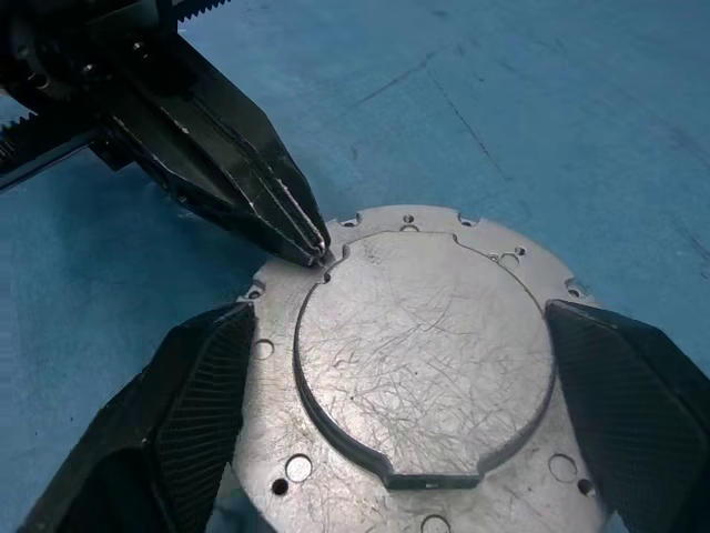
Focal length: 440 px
[request] What's the distance from my viewpoint to the lid at pixel (427,356) (millimeters)? Just the number.
[reply] 90
[request] what is distance of point (630,148) to the camera
Use millimeters. Just the number.
[reply] 196
[request] I'd like to know which is nearer the camera: point (498,237) or point (559,163).
[reply] point (498,237)
